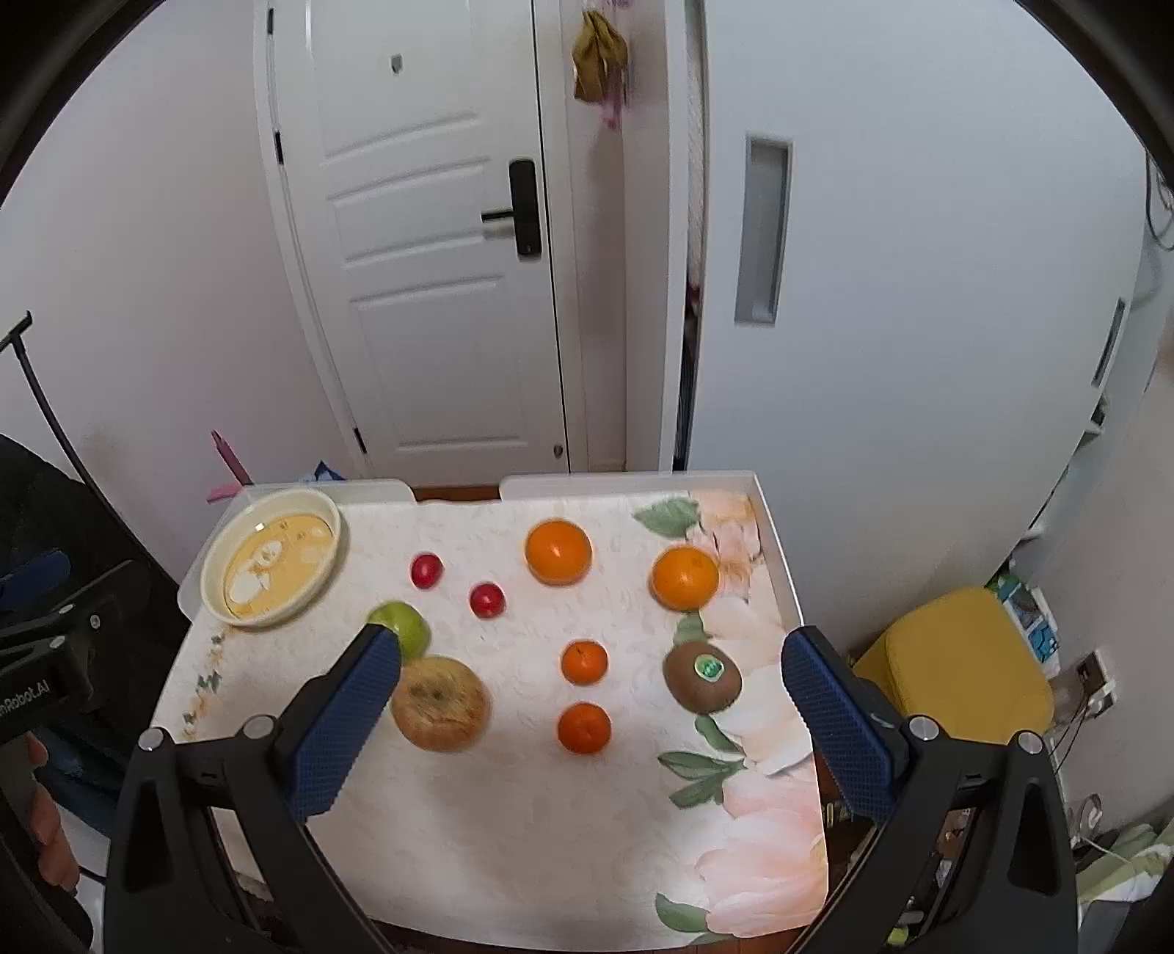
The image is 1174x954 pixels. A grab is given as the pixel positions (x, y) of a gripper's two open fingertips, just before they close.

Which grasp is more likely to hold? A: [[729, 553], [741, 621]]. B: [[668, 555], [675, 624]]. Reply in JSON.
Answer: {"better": "B", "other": "misses"}

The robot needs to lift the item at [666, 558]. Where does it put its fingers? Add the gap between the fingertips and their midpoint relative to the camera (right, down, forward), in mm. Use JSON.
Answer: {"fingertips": [[639, 579], [727, 595]], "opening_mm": 79, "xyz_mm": [83, 77, 384]}

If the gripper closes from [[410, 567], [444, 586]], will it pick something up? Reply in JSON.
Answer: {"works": true}

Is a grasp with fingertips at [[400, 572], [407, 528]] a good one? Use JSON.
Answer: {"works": false, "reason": "misses"}

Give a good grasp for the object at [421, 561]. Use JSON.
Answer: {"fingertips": [[404, 588], [453, 564]]}

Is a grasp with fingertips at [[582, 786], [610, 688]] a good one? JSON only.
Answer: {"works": true}

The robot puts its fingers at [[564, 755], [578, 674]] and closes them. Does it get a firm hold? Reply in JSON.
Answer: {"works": false, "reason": "blocked"}

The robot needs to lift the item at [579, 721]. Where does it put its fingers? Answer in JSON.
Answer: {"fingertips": [[544, 740], [624, 725]]}

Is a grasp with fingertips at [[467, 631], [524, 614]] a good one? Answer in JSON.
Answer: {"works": false, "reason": "slips"}

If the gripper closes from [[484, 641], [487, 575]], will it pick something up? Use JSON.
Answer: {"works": true}

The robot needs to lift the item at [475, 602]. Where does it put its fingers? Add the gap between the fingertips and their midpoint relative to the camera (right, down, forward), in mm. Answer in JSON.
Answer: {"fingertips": [[462, 616], [516, 596]], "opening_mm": 52, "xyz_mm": [-89, 95, 386]}

